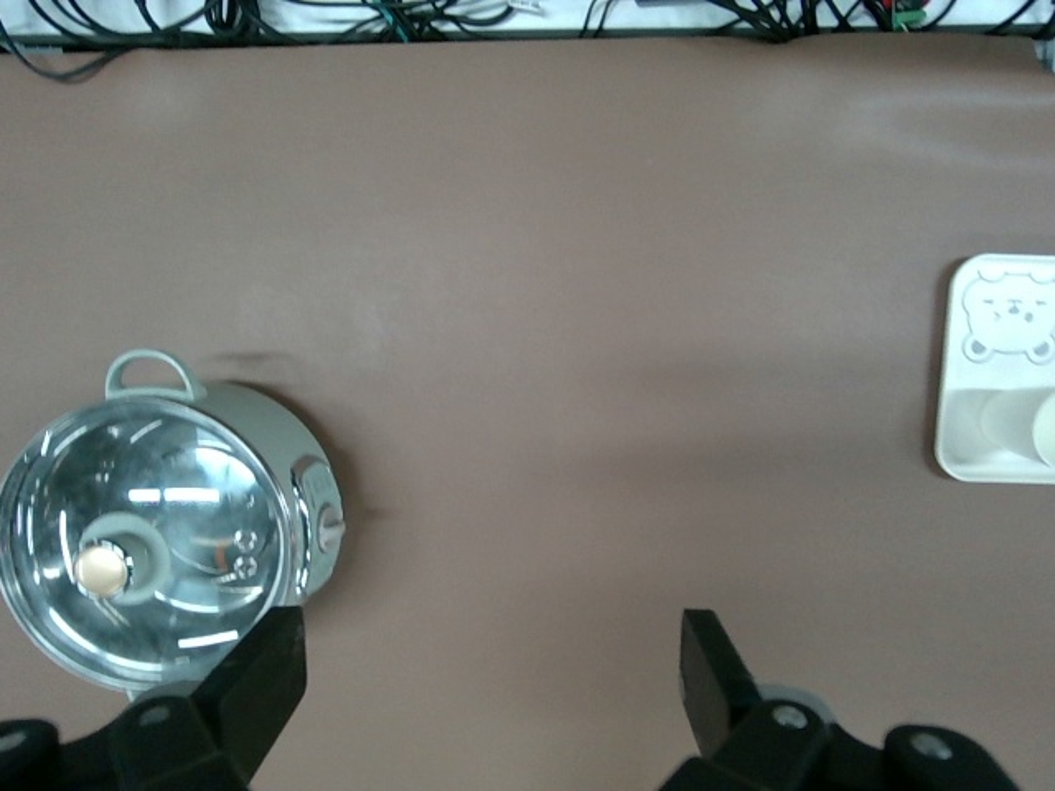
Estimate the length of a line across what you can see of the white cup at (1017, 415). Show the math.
Physical size ≈ 5.7 cm
Edges: (1017, 391), (1017, 452)
Size in pixels = 452 - 391 = 61 px
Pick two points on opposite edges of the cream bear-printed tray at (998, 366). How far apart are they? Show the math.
Physical size ≈ 22.4 cm
Edges: (994, 254), (994, 482)
Size in pixels = 482 - 254 = 228 px
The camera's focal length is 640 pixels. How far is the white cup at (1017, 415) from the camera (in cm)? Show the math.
Depth = focal length · physical size / size in pixels = 640 · 5.7 / 61 = 59.8 cm
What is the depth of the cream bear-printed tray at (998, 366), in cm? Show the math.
Depth = focal length · physical size / size in pixels = 640 · 22.4 / 228 = 62.9 cm
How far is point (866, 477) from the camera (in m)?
0.638
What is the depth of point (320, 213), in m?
0.618
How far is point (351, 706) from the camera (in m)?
0.665
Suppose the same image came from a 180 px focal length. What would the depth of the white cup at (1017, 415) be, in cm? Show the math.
Depth = focal length · physical size / size in pixels = 180 · 5.7 / 61 = 16.8 cm
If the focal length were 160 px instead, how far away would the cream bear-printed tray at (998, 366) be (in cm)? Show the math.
Depth = focal length · physical size / size in pixels = 160 · 22.4 / 228 = 15.7 cm
